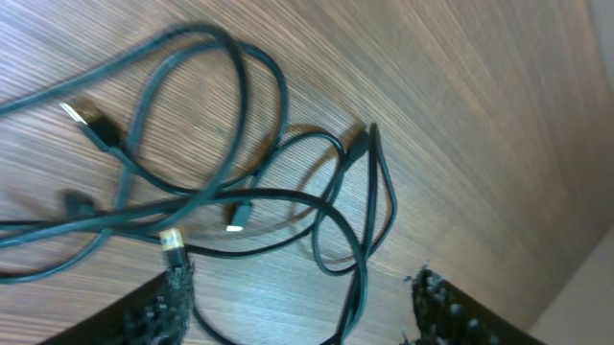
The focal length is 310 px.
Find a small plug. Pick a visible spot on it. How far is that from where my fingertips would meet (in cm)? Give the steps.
Where the fingertips would meet: pixel (304, 283), depth ≈ 9.5 cm
Small plug: pixel (101, 129), depth ≈ 18.3 cm
Forward = object depth - fingertip depth = 18.3 - 9.5 = 8.8 cm
Right of the fingertips ≈ -12.1 cm
Down from the fingertips ≈ -6.0 cm
Distance = √(forward² + right² + down²) = √(8.8² + (-12.1)² + (-6.0)²) = 16.1 cm
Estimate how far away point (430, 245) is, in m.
0.39
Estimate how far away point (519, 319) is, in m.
0.67
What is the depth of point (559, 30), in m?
0.34
